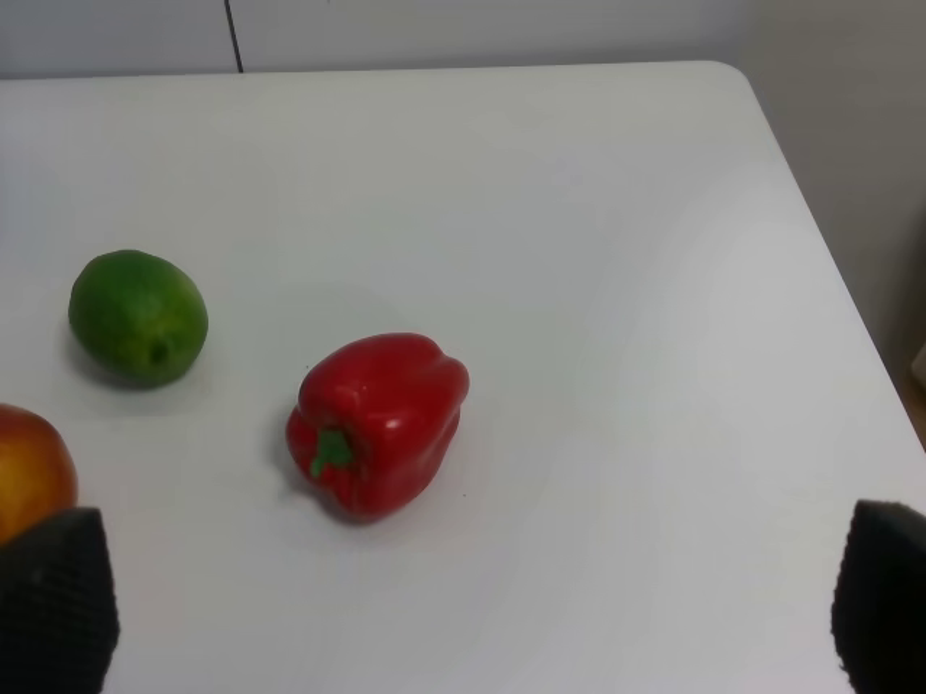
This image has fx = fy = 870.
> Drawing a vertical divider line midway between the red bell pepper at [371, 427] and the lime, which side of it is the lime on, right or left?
left
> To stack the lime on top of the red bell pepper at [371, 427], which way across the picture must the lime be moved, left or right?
right
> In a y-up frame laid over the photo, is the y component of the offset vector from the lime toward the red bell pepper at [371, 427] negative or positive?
negative
